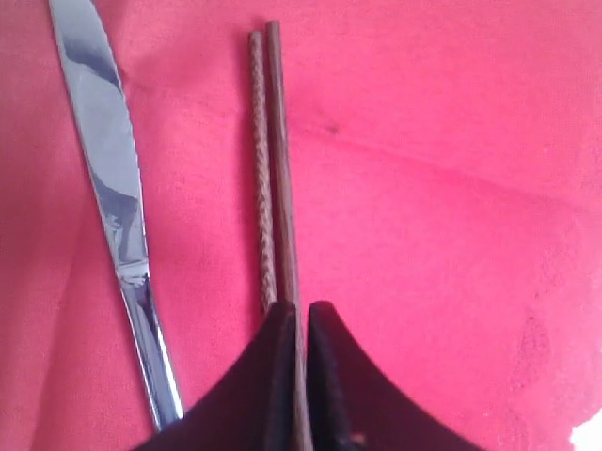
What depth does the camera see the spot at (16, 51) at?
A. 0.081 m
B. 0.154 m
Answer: B.
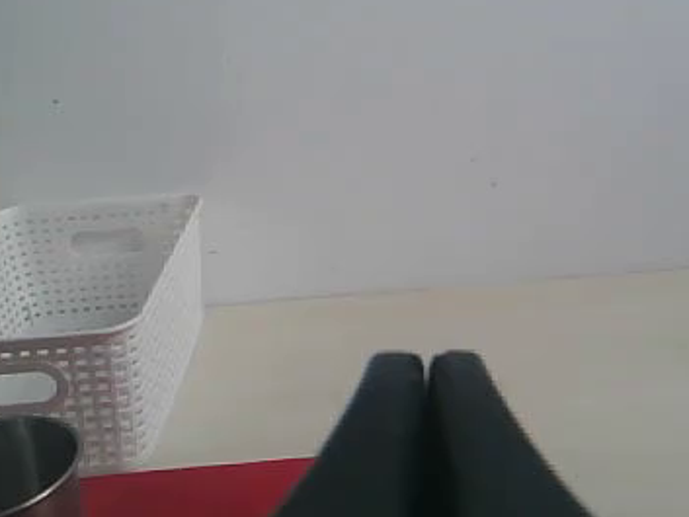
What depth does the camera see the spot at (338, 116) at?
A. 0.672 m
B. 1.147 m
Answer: A.
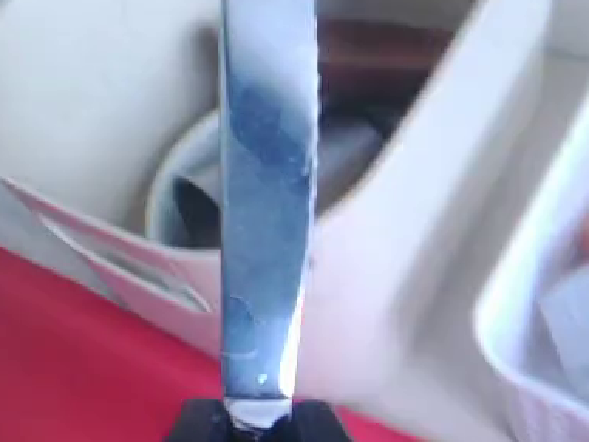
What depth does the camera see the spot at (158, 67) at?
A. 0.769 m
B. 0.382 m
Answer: B.
